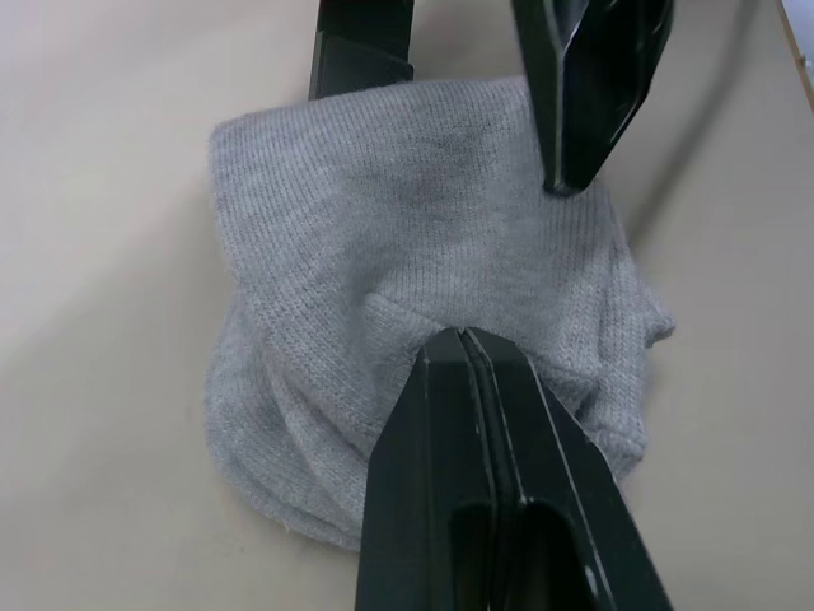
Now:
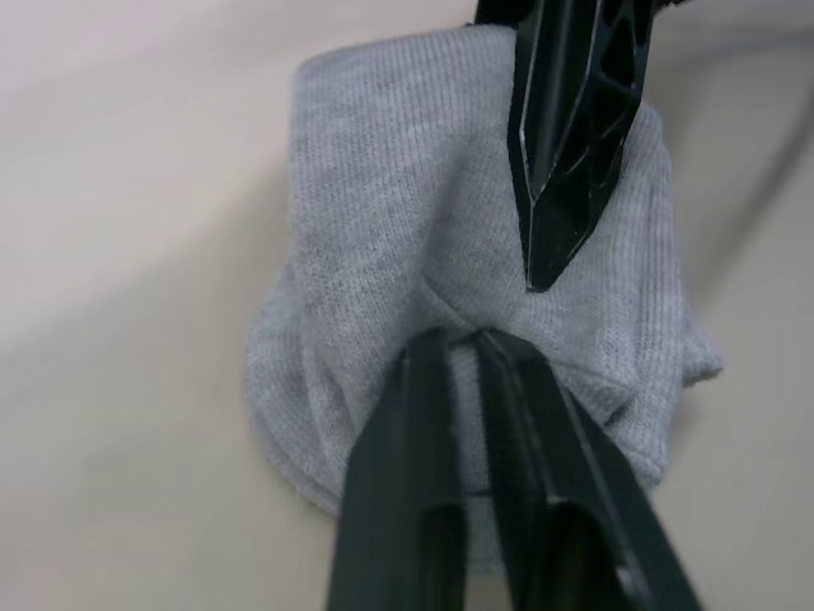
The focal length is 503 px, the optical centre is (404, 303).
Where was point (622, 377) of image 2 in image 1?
[584, 369]
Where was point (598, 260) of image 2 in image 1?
[552, 253]
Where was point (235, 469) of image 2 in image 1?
[200, 493]
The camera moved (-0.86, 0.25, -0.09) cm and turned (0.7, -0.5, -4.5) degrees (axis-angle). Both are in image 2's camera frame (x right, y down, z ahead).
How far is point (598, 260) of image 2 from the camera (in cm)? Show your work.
Same point in image 1: (552, 253)
Lens distortion: small
With the camera's turn undone = (552, 253) rotated by (-0.7, 0.5, 4.5) degrees = (560, 271)
Disparity in x = 560 − 598 = -38 px
Pixels from centre = 560 − 404 = 156 px
Depth = (focal length × move right − pixels from centre × move ahead) ÷ disparity = (503 × (-0.86) − 156 × (-0.09)) ÷ (-38) = (-432.58 − (-14.04)) ÷ (-38) = -418.54 ÷ (-38) = 11.0 cm
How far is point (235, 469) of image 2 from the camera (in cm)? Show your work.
Same point in image 1: (200, 493)
Lens distortion: small
With the camera's turn undone = (200, 493) rotated by (-0.7, 0.5, 4.5) degrees = (190, 483)
Disparity in x = 190 − 235 = -45 px
Pixels from centre = 190 − 404 = -214 px
Depth = (focal length × move right − pixels from centre × move ahead) ÷ disparity = (503 × (-0.86) − (-214) × (-0.09)) ÷ (-45) = (-432.58 − 19.26) ÷ (-45) = -451.84 ÷ (-45) = 10.0 cm
